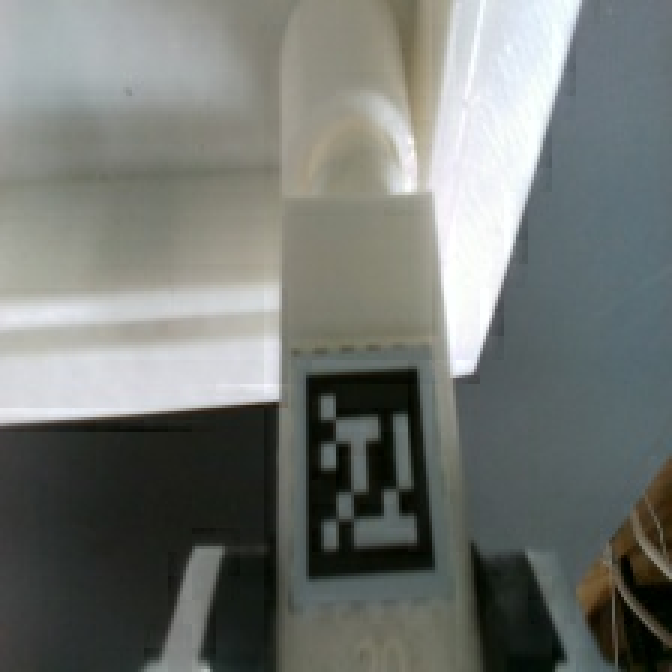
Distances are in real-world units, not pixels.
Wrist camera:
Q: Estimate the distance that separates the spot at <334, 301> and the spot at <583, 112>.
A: Around 10.8 centimeters.
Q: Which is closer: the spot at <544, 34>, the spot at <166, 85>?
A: The spot at <544, 34>.
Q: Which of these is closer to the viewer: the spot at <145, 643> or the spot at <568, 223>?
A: The spot at <568, 223>.
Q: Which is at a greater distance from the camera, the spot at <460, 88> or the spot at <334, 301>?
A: The spot at <460, 88>.
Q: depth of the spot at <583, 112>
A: Around 14.8 centimeters.
